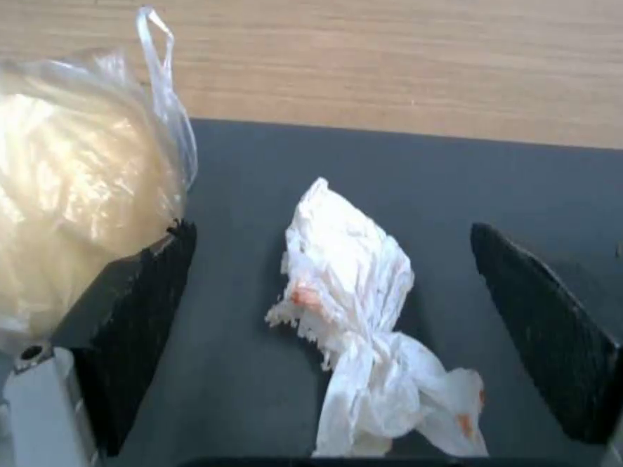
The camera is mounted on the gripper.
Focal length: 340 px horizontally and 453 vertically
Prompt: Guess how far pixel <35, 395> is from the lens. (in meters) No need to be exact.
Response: Roughly 0.06 m from the viewpoint.

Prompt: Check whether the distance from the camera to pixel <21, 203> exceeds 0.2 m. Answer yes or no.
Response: no

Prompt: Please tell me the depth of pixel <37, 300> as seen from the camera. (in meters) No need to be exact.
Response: Somewhere near 0.11 m.

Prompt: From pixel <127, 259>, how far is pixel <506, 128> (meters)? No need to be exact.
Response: Roughly 0.24 m in a straight line.

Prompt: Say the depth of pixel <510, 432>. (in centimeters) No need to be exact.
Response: Close to 13 cm.

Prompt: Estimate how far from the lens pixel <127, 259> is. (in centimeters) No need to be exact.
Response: It's roughly 10 cm from the lens.

